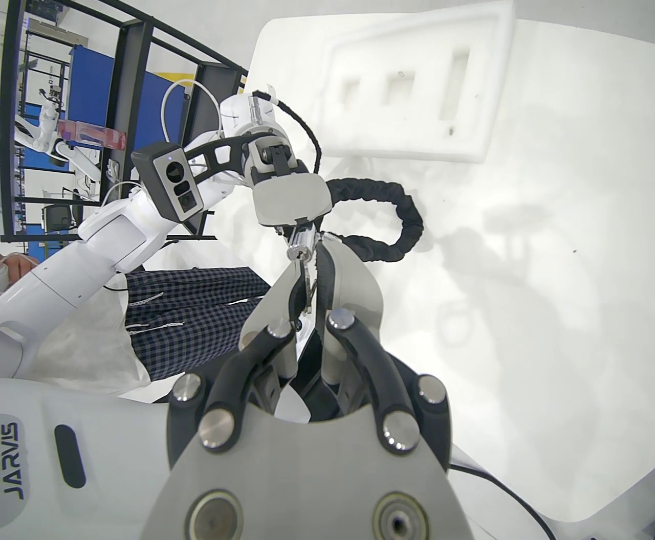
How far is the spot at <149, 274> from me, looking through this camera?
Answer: 776 mm
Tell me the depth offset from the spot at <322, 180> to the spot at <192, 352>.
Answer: 561 mm
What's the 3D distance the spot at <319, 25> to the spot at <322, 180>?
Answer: 492 mm
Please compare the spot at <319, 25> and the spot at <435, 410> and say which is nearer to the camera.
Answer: the spot at <435, 410>
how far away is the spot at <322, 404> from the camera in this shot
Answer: 834 mm
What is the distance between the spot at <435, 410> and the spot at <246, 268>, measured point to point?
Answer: 1055 mm
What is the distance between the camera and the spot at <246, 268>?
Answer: 1057 mm
